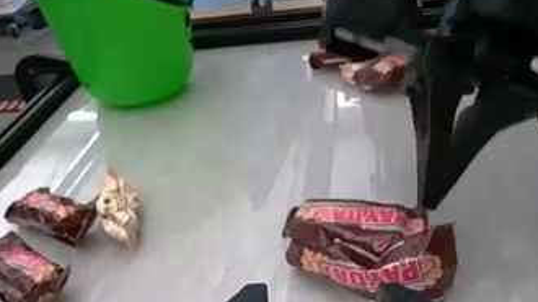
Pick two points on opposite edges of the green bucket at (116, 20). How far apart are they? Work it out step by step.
True size ≈ 12.6 cm
Edge pixels: (45, 19), (187, 21)
Apparent size = √((187 − 45)² + (21 − 19)²) = 142 px
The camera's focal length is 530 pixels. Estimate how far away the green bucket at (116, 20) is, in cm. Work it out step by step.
Distance from the camera = focal length × true size ÷ apparent size = 530 × 12.6 ÷ 142 = 47.0 cm
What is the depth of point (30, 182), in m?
0.448
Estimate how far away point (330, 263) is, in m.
0.288
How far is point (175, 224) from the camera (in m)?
0.372
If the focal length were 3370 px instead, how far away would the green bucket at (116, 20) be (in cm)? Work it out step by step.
Distance from the camera = focal length × true size ÷ apparent size = 3370 × 12.6 ÷ 142 = 299.0 cm
